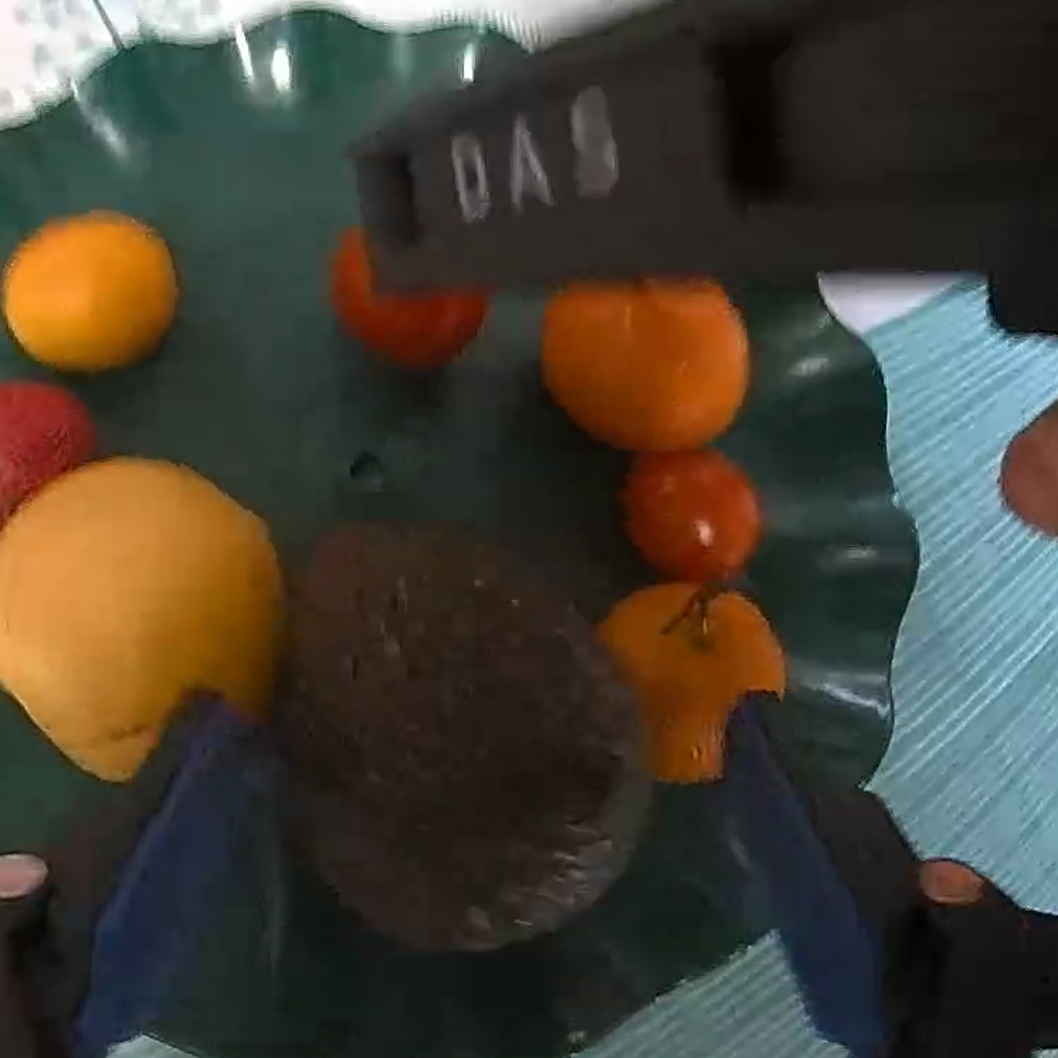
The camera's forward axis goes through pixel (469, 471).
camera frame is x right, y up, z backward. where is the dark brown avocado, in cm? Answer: (-0.2, -3.3, -11.7)
